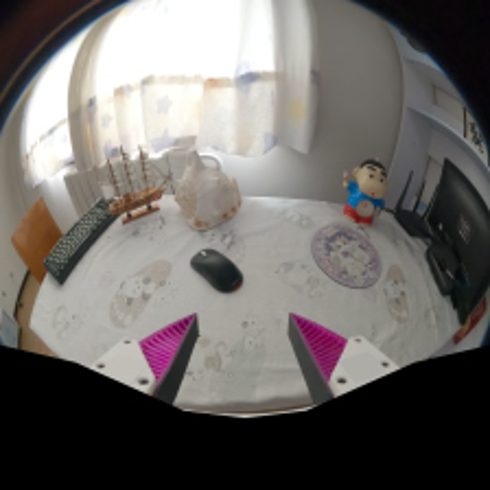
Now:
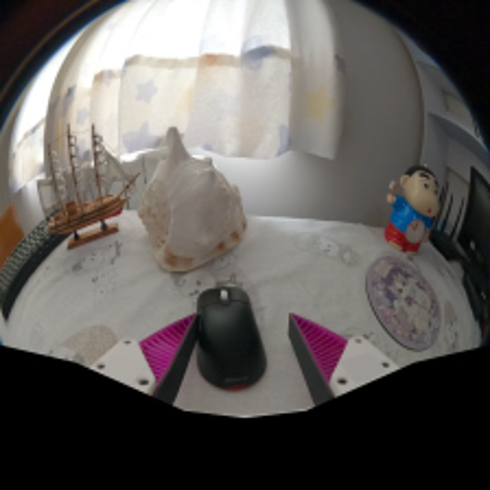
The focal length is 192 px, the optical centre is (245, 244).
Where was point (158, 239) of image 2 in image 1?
[190, 213]
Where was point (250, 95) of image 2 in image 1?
[242, 112]
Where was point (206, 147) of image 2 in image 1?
[214, 147]
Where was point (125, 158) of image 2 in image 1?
[153, 156]
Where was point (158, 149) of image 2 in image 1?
[178, 147]
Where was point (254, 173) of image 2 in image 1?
[250, 163]
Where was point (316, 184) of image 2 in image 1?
[297, 170]
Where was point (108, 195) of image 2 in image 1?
[152, 188]
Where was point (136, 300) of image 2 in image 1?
[180, 245]
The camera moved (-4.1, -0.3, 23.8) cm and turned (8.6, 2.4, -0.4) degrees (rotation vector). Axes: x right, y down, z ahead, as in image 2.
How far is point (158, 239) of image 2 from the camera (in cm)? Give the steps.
Same point in image 1: (190, 213)
Lens distortion: too large to triangulate
Depth ≈ 27.2 cm
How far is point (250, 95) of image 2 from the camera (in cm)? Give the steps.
Same point in image 1: (242, 112)
Lens distortion: too large to triangulate
Depth ≈ 35.2 cm
